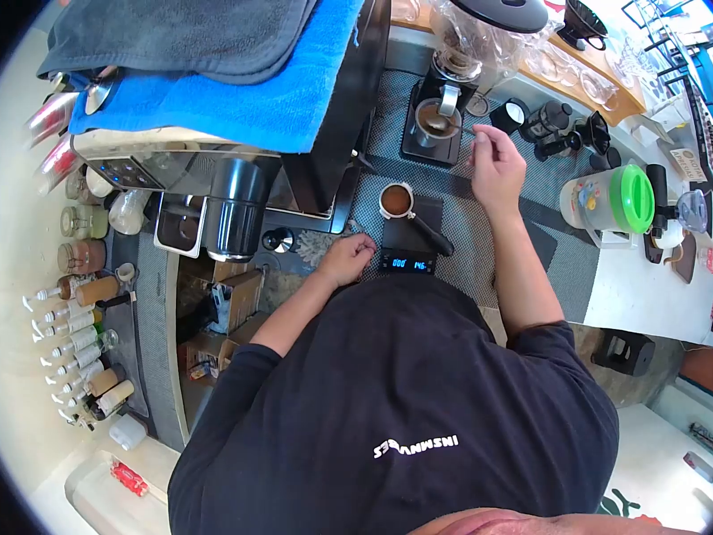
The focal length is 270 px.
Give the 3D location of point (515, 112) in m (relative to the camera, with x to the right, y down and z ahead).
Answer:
(0.370, -0.369, 0.493)

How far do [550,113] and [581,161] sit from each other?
0.882 feet

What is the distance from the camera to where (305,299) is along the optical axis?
511mm

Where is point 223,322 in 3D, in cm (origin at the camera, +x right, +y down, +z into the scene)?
(-62.8, 25.7, 116.6)

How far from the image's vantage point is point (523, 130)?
0.56 metres

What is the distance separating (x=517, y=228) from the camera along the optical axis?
368 millimetres

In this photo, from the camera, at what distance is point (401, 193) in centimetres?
52.4

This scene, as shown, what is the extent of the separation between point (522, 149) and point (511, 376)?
624 mm

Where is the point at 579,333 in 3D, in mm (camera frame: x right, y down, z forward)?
(1729, 532, 1569)

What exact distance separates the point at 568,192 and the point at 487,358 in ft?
2.05

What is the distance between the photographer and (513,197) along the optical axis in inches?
13.76

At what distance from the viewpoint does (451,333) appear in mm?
316

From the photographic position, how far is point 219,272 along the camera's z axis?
105.2 centimetres

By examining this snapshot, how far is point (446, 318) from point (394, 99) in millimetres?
530

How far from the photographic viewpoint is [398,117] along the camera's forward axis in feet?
1.91

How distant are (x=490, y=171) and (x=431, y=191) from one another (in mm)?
248

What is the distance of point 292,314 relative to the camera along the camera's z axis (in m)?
0.48

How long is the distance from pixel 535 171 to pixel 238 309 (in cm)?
128.7
